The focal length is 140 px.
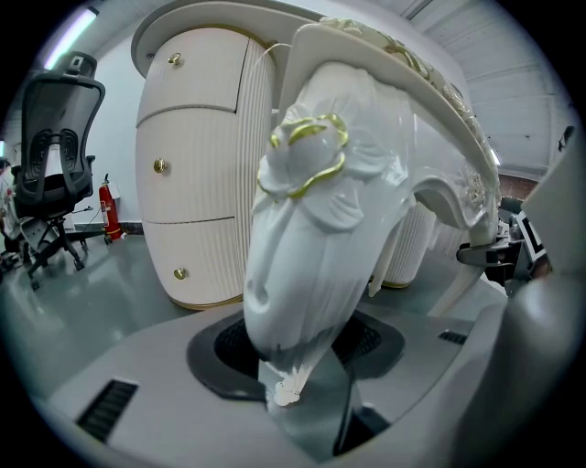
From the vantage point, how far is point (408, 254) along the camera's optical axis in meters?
0.364

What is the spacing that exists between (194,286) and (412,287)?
2.396 ft

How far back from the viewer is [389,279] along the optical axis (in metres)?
0.409

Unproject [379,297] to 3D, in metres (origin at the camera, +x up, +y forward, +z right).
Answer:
(-0.220, 0.395, 0.289)

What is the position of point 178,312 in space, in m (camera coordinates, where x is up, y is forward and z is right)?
(-0.222, 0.284, -0.320)

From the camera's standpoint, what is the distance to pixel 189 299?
27.5 centimetres

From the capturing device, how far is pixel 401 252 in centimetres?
37.2

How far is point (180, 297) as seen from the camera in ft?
0.892

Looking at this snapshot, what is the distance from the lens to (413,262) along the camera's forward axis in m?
0.372

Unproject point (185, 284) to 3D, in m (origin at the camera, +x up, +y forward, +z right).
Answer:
(-0.121, 0.259, -0.249)

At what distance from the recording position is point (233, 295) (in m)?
0.313

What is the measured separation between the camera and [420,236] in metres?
0.335

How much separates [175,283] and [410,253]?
66.5cm

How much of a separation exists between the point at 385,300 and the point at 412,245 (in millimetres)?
200

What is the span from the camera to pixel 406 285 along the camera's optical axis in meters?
0.407
